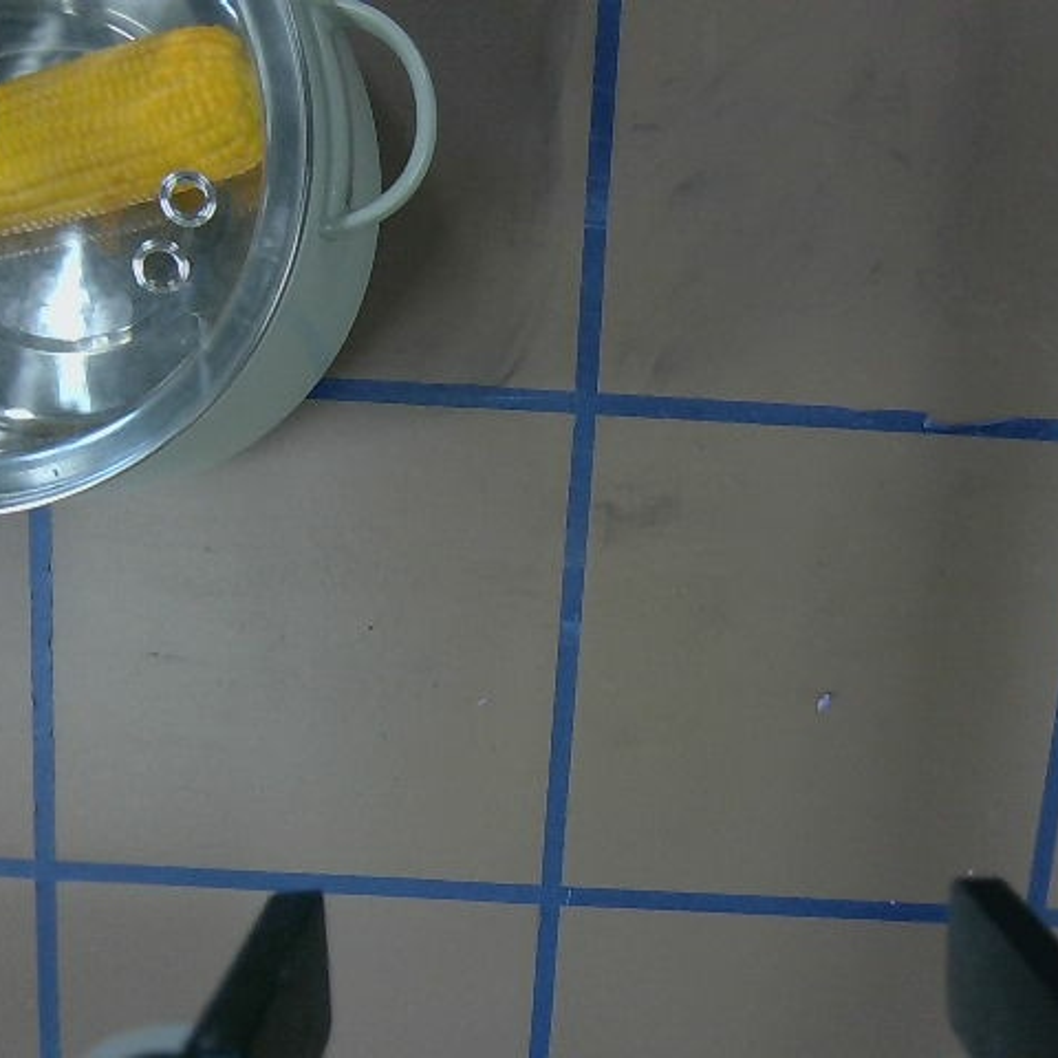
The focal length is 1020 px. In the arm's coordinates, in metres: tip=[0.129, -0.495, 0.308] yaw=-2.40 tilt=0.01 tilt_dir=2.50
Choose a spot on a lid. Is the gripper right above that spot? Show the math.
Lid: pixel (84, 375)
Spot straight below the gripper: (581, 586)
Offset right in the picture ≈ -0.190 m
Offset up in the picture ≈ 0.096 m
Picture right, in the arm's axes = (cos(yaw), sin(yaw)) = (cos(-2.40), sin(-2.40)) = (-0.737, -0.675)
Picture up, in the arm's axes = (-sin(yaw), cos(yaw)) = (0.675, -0.737)
Move = offset right × picture right + offset up × picture up = -0.190 × (-0.737, -0.675) + 0.096 × (0.675, -0.737) = (0.205, 0.057) m
Goal = tip + move = (0.129, -0.495) + (0.205, 0.057) = (0.334, -0.438) m
Length of the move = √(0.205² + 0.057²) = 0.213 m
Lined up (within 0.02 m)? 0.213 ≥ 0.02, so no
